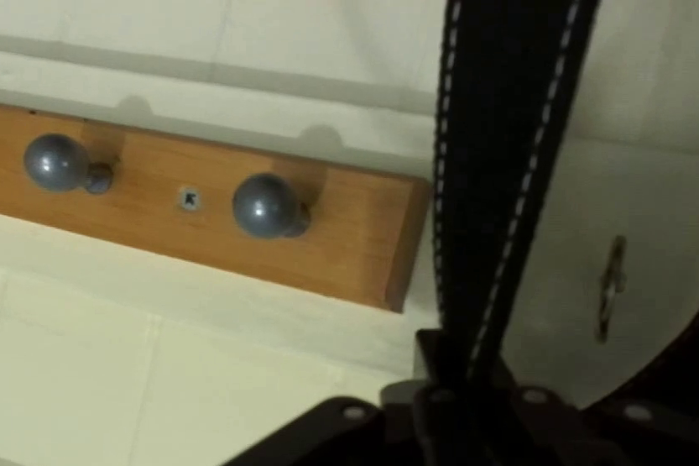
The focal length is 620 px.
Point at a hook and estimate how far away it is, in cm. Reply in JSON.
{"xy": [610, 290], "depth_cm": 18.4}
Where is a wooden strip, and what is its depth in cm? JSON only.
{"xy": [157, 194], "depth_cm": 22.3}
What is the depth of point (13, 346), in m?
0.276
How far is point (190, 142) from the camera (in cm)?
22.1
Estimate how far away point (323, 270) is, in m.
0.203
